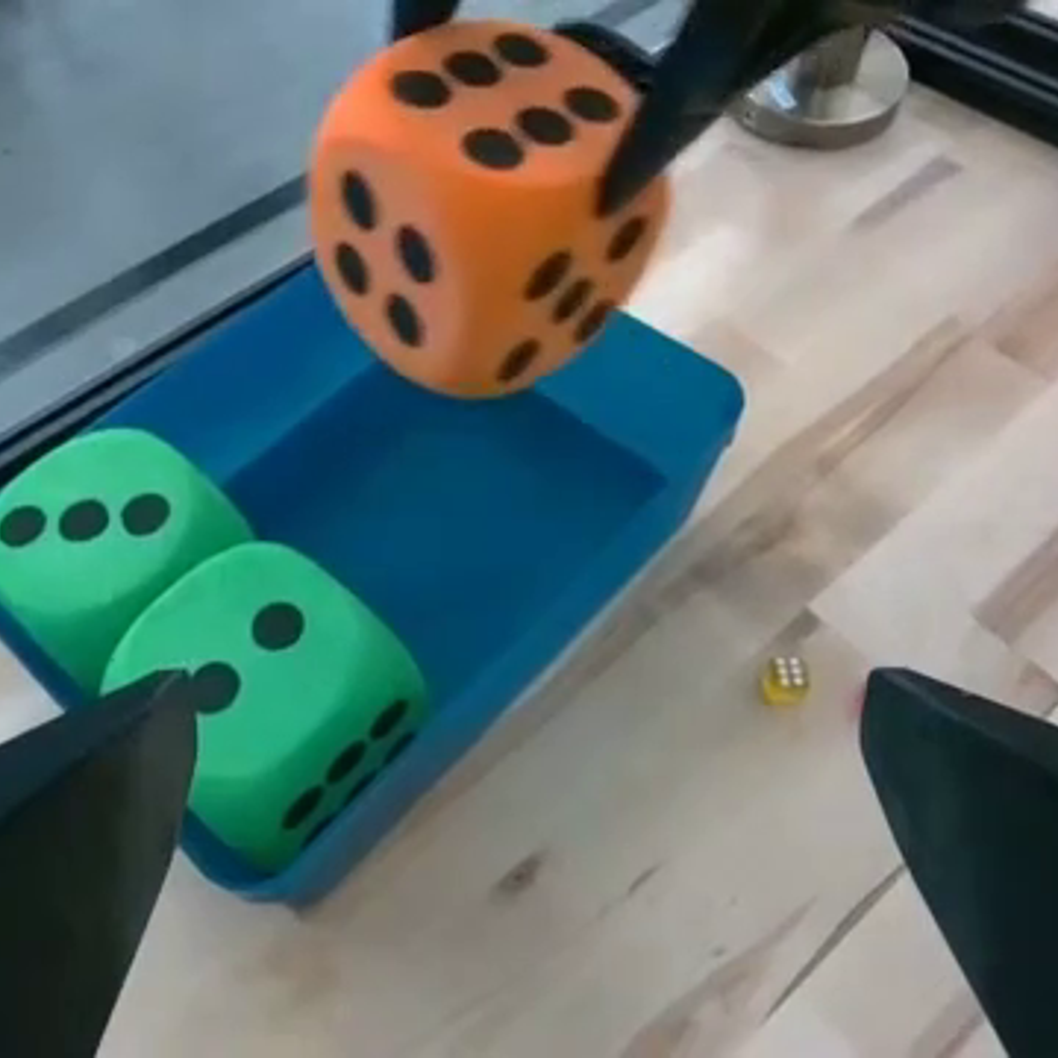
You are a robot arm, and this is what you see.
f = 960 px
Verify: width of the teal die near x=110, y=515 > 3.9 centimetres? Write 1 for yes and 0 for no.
1
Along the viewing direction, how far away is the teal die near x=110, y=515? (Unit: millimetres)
approx. 326 millimetres
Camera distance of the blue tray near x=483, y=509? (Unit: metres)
approx. 0.413 metres
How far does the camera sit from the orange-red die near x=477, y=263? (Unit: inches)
approx. 9.6 inches
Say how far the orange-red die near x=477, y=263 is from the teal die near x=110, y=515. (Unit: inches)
approx. 6.3 inches
